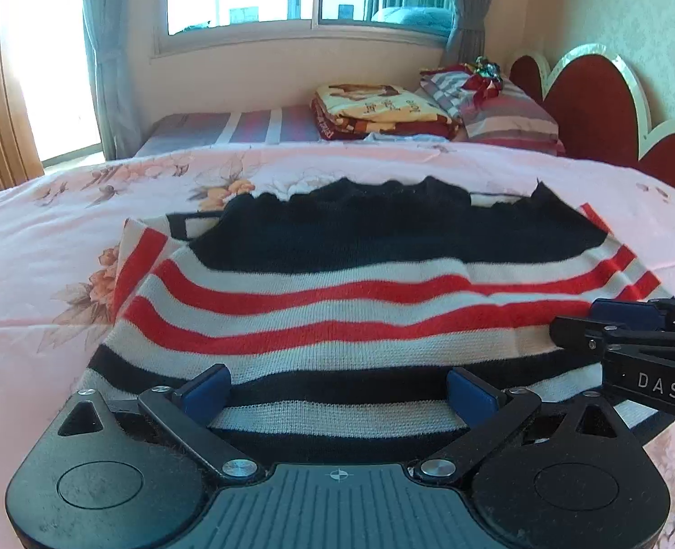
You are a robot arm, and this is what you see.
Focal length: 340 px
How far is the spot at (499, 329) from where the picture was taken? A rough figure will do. Estimated at 0.16 metres.
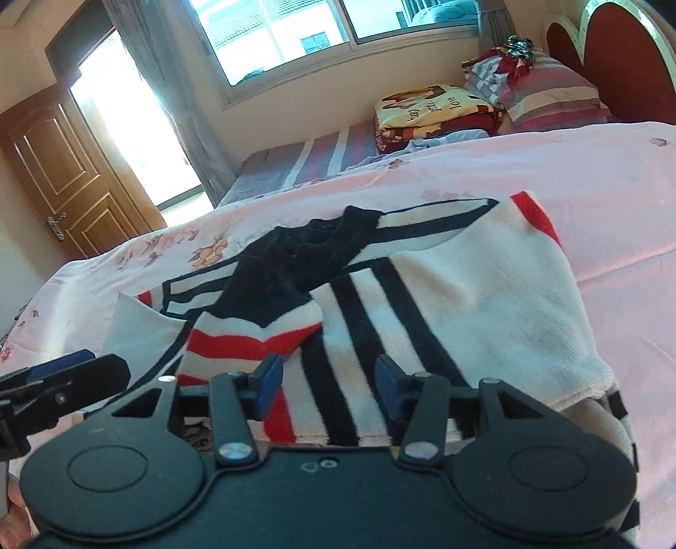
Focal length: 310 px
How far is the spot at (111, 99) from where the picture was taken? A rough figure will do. Estimated at 1.88 metres.
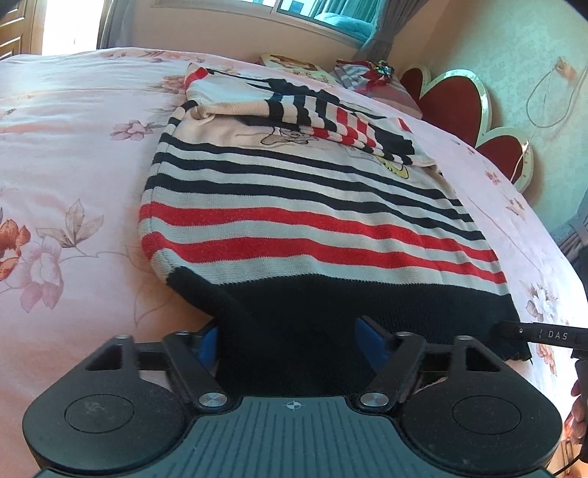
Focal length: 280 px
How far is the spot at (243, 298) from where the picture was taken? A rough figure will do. Estimated at 0.16 metres.
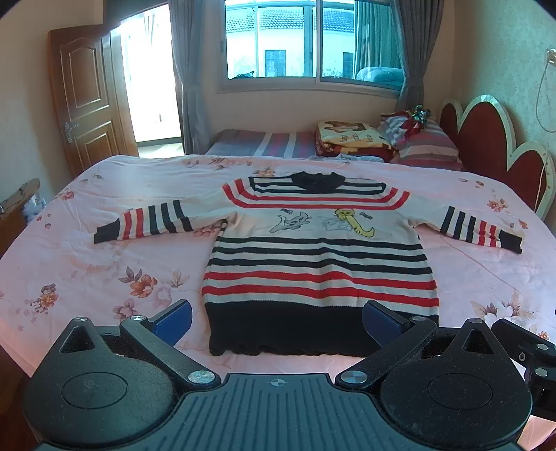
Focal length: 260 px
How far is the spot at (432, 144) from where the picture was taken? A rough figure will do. Estimated at 1.36 metres.
